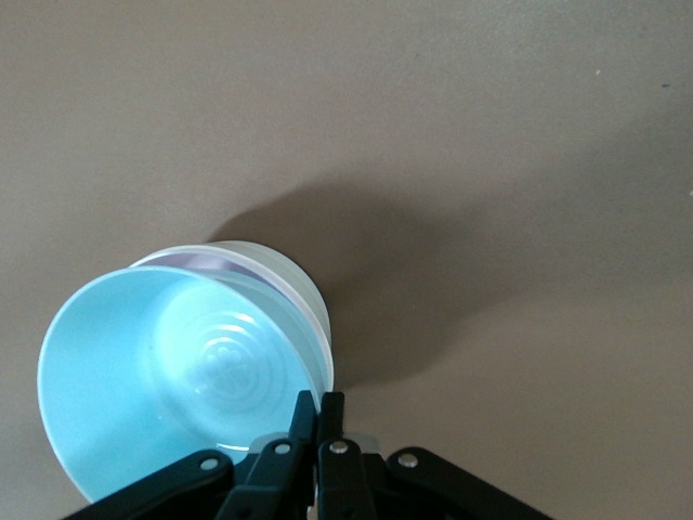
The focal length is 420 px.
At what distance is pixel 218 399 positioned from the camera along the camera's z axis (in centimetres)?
21.4

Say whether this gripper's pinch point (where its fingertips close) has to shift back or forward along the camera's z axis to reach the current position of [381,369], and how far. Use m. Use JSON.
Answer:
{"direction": "forward", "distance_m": 0.074}

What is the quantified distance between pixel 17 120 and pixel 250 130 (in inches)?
5.23

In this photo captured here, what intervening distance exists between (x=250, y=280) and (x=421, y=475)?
0.327 ft

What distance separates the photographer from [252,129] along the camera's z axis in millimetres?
211

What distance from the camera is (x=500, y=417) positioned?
23.4cm

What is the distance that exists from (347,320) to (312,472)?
110mm

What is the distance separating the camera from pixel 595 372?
0.216 meters

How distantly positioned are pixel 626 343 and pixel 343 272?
0.484 ft

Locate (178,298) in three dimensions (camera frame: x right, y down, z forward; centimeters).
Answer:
(-8.4, 1.8, 20.4)

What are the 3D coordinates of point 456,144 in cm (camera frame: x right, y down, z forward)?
(5.0, -5.5, 19.6)

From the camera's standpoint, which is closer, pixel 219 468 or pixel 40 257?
pixel 219 468

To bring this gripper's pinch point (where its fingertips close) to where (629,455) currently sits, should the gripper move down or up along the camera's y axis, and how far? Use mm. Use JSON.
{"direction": "down", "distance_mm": 46}

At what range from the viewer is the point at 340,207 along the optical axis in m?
0.215

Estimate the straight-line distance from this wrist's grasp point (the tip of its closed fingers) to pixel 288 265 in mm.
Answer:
81

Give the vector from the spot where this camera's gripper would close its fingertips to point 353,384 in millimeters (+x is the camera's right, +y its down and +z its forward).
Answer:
(13, 11, 79)

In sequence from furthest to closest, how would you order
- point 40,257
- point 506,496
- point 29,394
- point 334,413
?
point 29,394
point 40,257
point 334,413
point 506,496

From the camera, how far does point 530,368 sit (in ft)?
0.729

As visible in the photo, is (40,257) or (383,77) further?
(40,257)

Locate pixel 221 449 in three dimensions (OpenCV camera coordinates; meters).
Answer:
(-0.065, 0.096, 0.213)

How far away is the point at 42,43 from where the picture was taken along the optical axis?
21.4cm

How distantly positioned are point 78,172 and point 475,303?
0.750 ft

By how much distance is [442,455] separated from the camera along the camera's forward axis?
244mm

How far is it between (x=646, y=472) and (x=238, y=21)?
0.316 m

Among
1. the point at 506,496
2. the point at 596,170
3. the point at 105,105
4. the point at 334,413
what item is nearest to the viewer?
the point at 506,496

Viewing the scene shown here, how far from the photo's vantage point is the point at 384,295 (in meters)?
0.225

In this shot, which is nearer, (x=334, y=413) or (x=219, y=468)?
(x=219, y=468)
